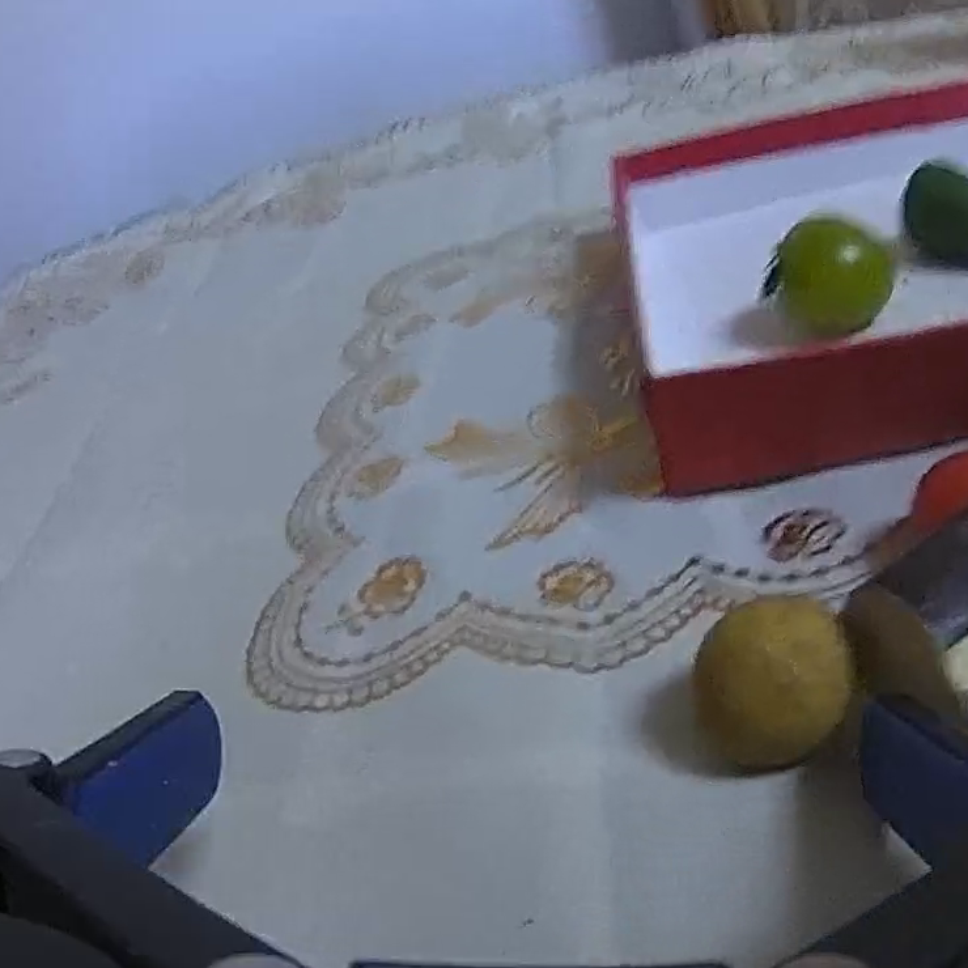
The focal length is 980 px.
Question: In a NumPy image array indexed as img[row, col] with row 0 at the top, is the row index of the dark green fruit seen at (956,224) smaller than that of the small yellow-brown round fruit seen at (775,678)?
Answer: yes

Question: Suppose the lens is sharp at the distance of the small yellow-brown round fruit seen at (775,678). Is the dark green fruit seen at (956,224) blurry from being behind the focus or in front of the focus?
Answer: behind the focus

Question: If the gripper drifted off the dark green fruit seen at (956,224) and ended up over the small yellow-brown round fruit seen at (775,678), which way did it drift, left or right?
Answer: left

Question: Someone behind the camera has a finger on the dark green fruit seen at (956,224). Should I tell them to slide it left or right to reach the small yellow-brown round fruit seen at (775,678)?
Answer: left

